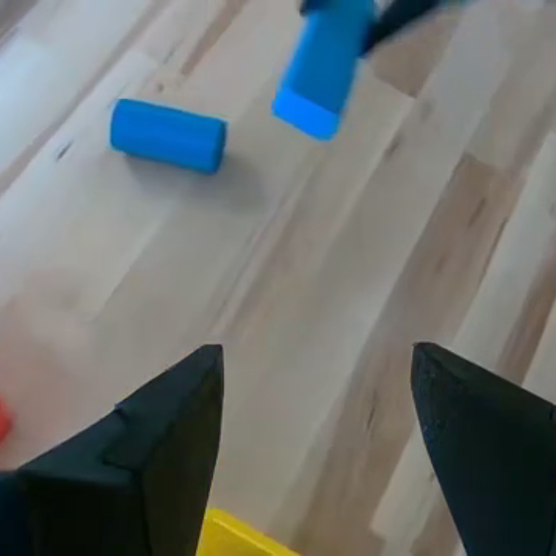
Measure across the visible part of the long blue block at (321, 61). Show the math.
True size ≈ 2.5 cm
Edge pixels: (296, 53), (354, 72)
Size in pixels = sqrt((354 - 296)^2 + (72 - 53)^2) = 61 px
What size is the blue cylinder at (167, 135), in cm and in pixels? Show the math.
True size ≈ 6.4 cm
Edge pixels: (112, 122), (223, 148)
Size in pixels = sqrt((223 - 112)^2 + (148 - 122)^2) = 114 px
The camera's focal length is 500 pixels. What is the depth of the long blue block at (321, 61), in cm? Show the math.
Depth = focal length * true size / size in pixels = 500 * 2.5 / 61 = 20.5 cm
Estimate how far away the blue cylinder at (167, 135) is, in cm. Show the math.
Depth = focal length * true size / size in pixels = 500 * 6.4 / 114 = 28.1 cm
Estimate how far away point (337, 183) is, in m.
0.310
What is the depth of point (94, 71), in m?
0.320
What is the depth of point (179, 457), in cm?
7.2
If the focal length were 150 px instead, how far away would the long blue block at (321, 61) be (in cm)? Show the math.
Depth = focal length * true size / size in pixels = 150 * 2.5 / 61 = 6.1 cm
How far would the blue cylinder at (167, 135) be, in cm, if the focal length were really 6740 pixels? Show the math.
Depth = focal length * true size / size in pixels = 6740 * 6.4 / 114 = 378.4 cm
